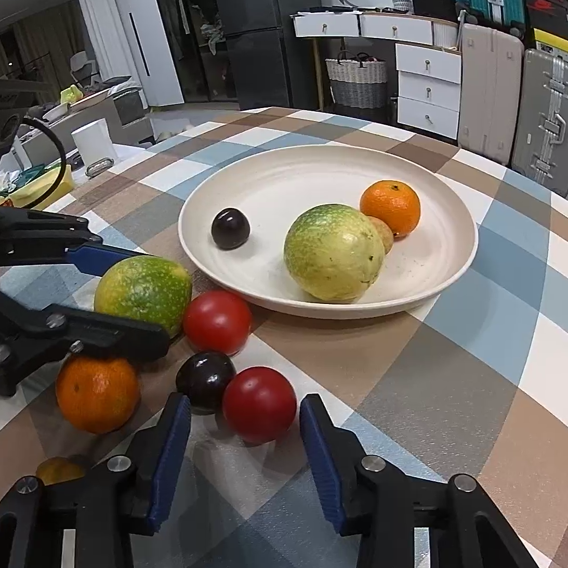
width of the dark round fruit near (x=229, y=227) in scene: 1 inch.
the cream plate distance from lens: 10 inches.
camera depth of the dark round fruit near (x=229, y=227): 8 inches.
